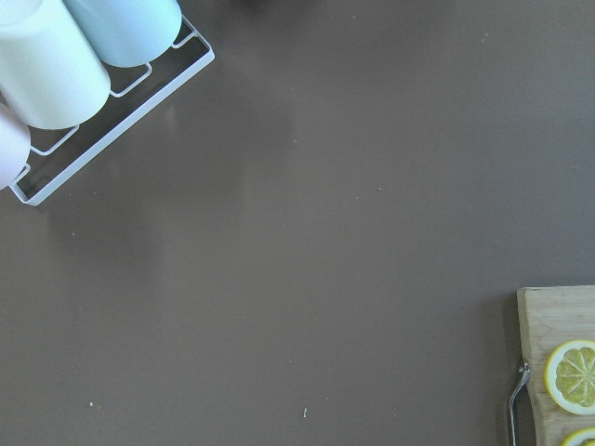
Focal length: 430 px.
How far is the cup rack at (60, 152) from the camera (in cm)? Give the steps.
Physical size ≈ 22.8 cm
Opposite edges: (10, 187), (197, 32)
Size in the image = sqrt((197 - 10)^2 + (187 - 32)^2) = 243 px
Distance = focal length * physical size / size in the image = 430 * 22.8 / 243 = 40.3 cm
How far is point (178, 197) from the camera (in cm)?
39.9
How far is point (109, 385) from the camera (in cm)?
37.6
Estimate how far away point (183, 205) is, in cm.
39.8
